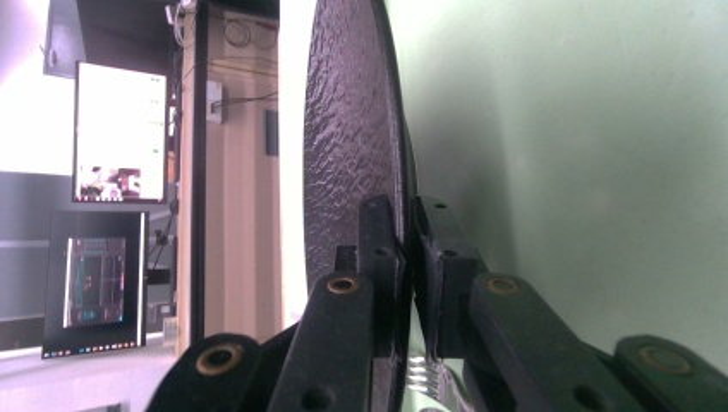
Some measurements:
Q: Estimate the camera's range to the monitor at <122, 114>. (in metres) A rough figure will do. Tell me briefly.
A: From the viewpoint of this photo, the monitor at <122, 114> is 1.7 m away.
Q: What is the real-world size of the monitor at <122, 114> at its longest (metres)? A rough figure will do. Tell me briefly.
A: The longest visible dimension of the monitor at <122, 114> is 0.6 m.
